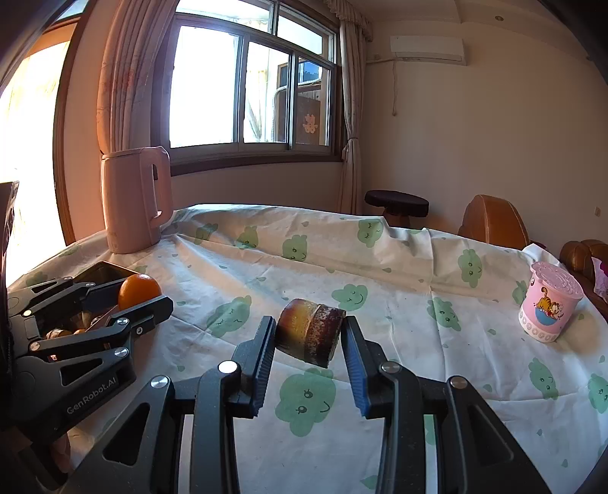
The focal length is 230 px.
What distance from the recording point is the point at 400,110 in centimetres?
188.7

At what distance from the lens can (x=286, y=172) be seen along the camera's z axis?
1.694 metres

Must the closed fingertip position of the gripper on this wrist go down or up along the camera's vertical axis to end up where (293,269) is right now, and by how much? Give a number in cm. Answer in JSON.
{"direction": "up", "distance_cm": 2.5}

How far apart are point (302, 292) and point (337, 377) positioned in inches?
5.32

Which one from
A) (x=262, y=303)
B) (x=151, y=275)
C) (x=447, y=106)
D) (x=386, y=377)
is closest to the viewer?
(x=386, y=377)

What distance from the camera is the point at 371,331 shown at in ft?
0.753

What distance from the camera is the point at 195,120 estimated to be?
42.71 inches

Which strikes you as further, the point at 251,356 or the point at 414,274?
the point at 414,274

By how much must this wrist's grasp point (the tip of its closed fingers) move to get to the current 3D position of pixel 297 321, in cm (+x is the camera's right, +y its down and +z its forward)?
(-0.5, -0.8, -1.9)

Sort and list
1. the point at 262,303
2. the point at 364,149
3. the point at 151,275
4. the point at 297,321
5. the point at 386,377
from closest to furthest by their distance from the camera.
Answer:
the point at 386,377, the point at 297,321, the point at 262,303, the point at 151,275, the point at 364,149

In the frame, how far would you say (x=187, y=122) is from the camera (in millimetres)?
1046

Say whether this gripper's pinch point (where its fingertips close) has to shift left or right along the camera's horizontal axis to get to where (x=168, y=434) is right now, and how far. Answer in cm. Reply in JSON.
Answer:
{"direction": "left", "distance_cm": 4.3}

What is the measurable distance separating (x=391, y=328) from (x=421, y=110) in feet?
8.022

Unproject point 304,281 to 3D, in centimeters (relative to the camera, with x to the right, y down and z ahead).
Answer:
(-0.2, 2.7, 31.9)

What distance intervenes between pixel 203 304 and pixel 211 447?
24.4 cm

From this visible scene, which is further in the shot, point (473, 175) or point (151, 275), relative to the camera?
point (473, 175)

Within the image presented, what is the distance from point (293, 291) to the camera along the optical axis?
0.974ft

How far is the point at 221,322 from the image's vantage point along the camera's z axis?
0.236 meters

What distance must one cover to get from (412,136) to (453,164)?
0.504 metres

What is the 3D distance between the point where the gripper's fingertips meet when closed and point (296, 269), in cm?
21.5

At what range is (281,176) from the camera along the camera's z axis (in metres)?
1.671

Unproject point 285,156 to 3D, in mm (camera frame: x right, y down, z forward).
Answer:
(-159, -799, 1637)

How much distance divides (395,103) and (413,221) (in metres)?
1.286

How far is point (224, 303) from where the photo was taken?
0.877ft

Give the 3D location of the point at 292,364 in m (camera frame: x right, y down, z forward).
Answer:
(-0.012, 0.091, 0.192)

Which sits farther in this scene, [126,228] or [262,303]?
[126,228]

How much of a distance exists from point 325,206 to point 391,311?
80.26 inches
